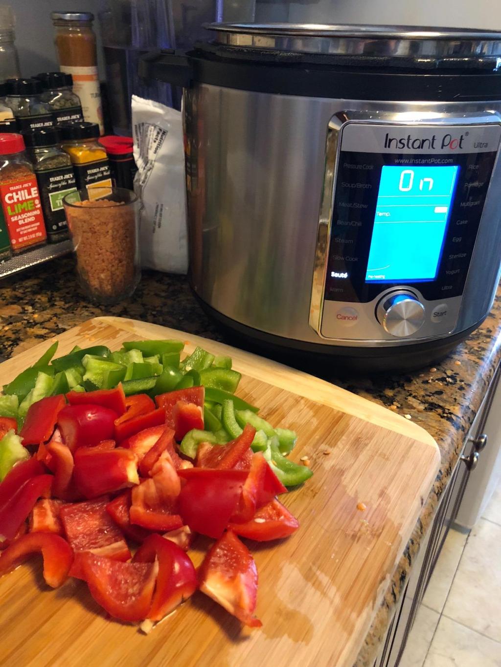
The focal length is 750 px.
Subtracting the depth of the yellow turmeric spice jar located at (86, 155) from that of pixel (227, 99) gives -19.3 centimetres.
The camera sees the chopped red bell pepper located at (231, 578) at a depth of 44.0 centimetres.
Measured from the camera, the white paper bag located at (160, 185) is 68.9 centimetres away.
